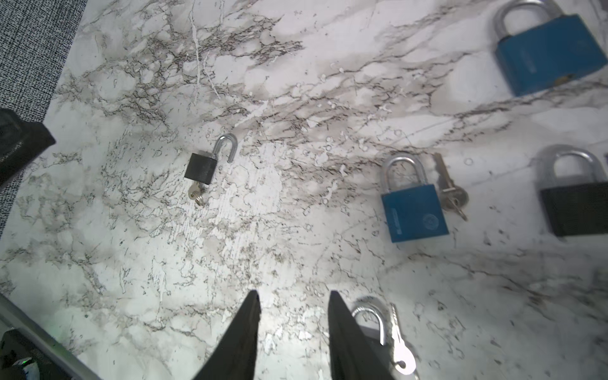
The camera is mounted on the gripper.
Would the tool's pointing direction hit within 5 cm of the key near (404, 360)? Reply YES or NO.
NO

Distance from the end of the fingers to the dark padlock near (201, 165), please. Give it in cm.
19.0

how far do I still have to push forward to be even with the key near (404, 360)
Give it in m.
0.018

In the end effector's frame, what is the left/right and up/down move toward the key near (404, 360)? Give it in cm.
right by 7.8, down by 8.4

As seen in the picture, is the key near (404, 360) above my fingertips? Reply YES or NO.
NO

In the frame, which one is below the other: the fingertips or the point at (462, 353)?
the point at (462, 353)

